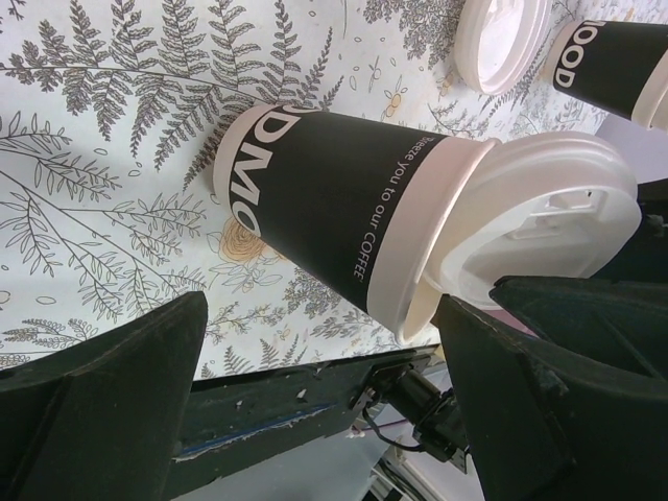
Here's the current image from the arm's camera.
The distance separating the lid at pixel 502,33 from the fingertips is 0.275 m.
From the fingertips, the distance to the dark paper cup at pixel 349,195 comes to 0.040 m.
